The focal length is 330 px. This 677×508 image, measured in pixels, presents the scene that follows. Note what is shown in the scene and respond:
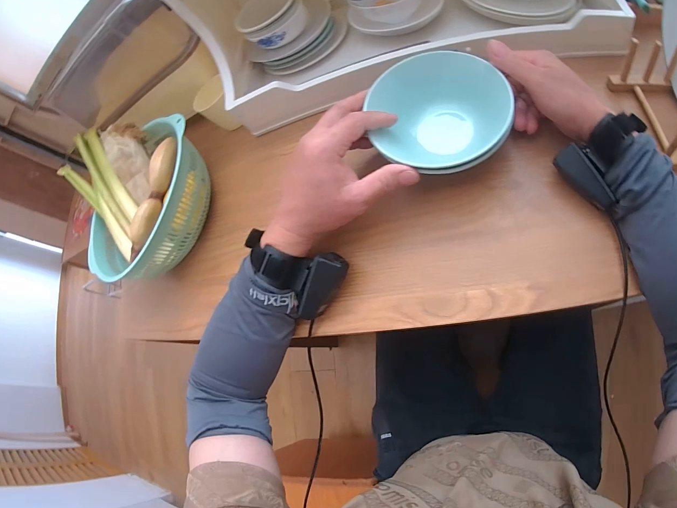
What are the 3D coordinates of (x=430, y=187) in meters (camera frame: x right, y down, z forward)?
(0.096, -0.070, 0.335)

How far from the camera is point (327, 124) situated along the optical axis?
0.967 ft

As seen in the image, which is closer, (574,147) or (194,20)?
(574,147)

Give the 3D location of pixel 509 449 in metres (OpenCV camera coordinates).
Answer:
(0.220, 0.248, 0.331)

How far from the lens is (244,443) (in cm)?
28.8

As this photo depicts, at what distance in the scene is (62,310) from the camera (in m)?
2.805

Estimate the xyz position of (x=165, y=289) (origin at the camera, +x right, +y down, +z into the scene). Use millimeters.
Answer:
(-292, 57, 505)

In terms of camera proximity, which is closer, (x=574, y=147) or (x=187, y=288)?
(x=574, y=147)

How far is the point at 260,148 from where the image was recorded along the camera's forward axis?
47.6 cm

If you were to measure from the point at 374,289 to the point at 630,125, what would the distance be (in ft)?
1.000

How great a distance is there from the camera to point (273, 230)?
315mm

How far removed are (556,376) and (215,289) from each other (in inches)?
21.85

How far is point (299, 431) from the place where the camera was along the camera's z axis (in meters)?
1.194

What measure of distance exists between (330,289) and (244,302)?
0.089 meters

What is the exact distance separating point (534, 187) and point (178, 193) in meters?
0.405

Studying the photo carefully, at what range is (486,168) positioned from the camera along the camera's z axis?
31.5cm

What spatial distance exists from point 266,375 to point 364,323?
12.7cm

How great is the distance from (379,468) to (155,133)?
0.680 m

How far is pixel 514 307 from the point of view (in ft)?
0.903

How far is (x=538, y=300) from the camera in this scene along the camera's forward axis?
0.881ft
